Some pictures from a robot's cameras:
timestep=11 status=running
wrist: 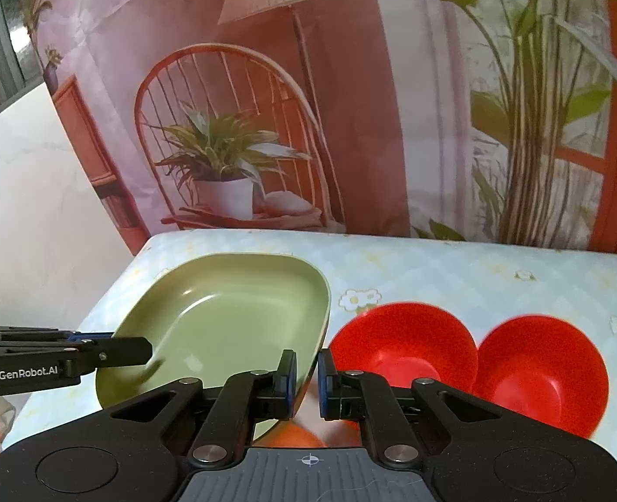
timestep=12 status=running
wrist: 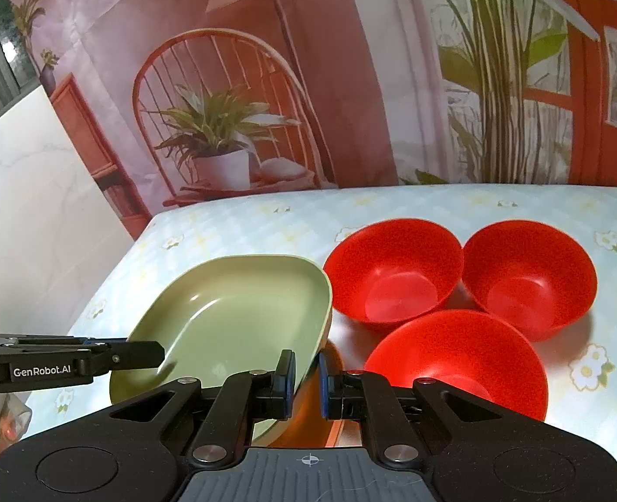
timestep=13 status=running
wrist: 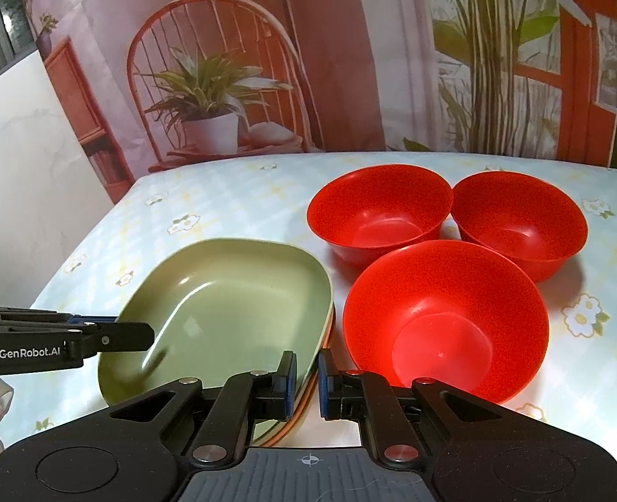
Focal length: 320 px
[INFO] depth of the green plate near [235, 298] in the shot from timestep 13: 211 mm
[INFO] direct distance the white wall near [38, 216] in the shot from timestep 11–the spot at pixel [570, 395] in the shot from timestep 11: 1298 mm
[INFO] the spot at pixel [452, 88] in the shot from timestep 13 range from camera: 405 mm
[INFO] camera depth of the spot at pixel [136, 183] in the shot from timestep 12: 773 mm
